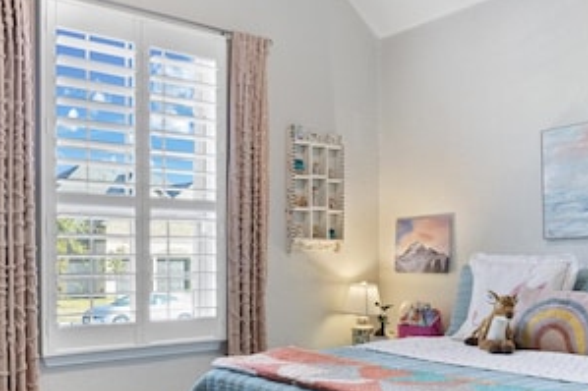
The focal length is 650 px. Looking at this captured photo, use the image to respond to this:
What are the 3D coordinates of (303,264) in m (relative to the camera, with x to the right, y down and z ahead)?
(0.05, 0.45, 4.21)

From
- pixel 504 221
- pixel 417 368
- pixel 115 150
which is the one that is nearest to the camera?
pixel 417 368

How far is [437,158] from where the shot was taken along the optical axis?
14.6 feet

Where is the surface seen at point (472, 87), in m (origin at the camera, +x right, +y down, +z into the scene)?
(1.09, -0.65, 4.30)

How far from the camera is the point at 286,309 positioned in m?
4.07

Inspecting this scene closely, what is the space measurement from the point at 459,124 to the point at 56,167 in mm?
2536

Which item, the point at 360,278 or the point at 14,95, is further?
the point at 360,278

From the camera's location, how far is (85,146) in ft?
10.6

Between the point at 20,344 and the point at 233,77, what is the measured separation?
1.92 m

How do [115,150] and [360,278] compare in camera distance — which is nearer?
[115,150]

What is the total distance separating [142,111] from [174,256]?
80cm

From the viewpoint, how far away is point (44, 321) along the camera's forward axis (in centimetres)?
302

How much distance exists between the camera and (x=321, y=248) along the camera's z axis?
432cm

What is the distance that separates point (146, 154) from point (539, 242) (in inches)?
90.2

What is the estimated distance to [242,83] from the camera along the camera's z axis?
389cm

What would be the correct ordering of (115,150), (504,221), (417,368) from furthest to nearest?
(504,221), (115,150), (417,368)

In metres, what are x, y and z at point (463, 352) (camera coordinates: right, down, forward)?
(0.78, 0.74, 3.07)

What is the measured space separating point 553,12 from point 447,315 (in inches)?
73.3

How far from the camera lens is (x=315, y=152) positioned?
4346 millimetres

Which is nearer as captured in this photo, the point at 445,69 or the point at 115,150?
the point at 115,150

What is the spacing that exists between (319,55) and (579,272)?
2.10 m

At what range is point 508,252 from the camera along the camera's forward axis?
13.2ft

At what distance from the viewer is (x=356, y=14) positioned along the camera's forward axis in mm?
4768
